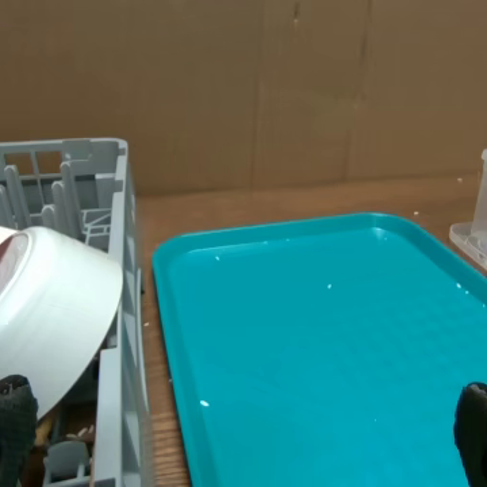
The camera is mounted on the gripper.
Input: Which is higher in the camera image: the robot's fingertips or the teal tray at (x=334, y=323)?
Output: In the camera image, the teal tray at (x=334, y=323) appears higher than the robot's fingertips.
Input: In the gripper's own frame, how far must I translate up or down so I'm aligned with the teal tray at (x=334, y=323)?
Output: Move the gripper 0.155 m down.
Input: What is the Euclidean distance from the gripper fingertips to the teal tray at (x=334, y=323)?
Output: 0.294 m, roughly.
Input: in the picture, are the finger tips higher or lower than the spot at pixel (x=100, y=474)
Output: The finger tips are higher in the picture.
